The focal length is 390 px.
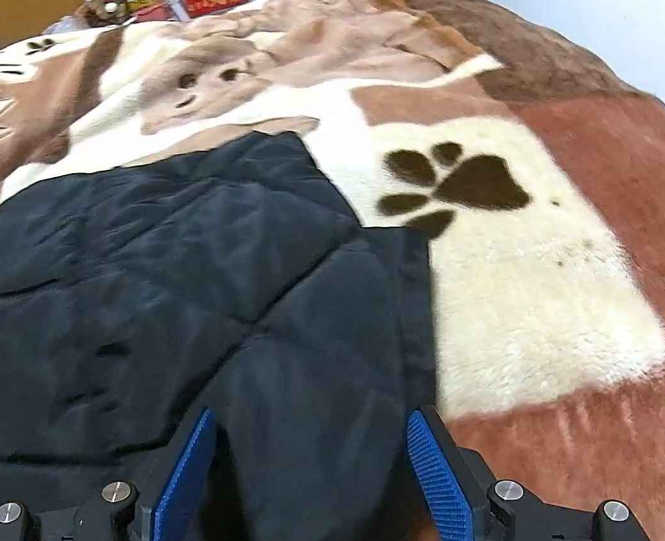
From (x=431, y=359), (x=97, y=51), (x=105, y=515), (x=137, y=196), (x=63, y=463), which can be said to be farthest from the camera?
(x=97, y=51)

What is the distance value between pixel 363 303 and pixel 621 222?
208 mm

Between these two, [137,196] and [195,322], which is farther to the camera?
[137,196]

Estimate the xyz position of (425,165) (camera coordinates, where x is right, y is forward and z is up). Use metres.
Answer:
(0.076, 0.307, 0.087)

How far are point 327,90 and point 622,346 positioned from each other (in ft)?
1.35

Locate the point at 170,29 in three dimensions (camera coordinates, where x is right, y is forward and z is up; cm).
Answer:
(-30.4, 61.4, 48.3)

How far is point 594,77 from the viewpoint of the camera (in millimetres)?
349

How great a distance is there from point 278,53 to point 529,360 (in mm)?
557

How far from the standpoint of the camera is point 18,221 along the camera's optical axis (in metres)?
0.18

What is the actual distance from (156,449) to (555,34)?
2.348ft

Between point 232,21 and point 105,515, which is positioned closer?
point 105,515

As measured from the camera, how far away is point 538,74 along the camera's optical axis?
372 millimetres

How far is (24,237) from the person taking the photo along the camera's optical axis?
0.553ft

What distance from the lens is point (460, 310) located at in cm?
21.8

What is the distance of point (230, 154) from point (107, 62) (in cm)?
57.0

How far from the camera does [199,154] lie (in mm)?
222

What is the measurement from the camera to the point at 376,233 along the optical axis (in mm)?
199

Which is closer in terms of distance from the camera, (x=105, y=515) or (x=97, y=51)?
(x=105, y=515)

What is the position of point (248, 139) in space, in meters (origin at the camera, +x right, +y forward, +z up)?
(-0.050, 0.228, 0.081)

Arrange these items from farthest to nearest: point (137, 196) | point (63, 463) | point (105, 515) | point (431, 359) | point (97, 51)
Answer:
point (97, 51), point (137, 196), point (431, 359), point (63, 463), point (105, 515)

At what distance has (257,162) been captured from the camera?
0.693 ft

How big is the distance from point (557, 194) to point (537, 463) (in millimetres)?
187

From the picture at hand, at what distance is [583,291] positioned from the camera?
0.664 ft
